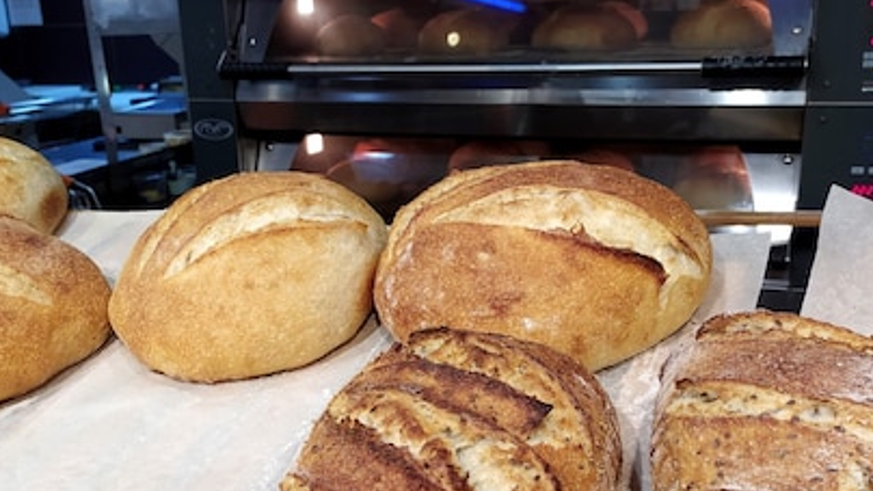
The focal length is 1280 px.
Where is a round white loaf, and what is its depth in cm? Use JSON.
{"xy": [547, 260], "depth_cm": 86.7}
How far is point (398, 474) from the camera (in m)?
0.699
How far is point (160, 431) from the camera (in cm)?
87.7
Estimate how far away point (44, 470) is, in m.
0.848
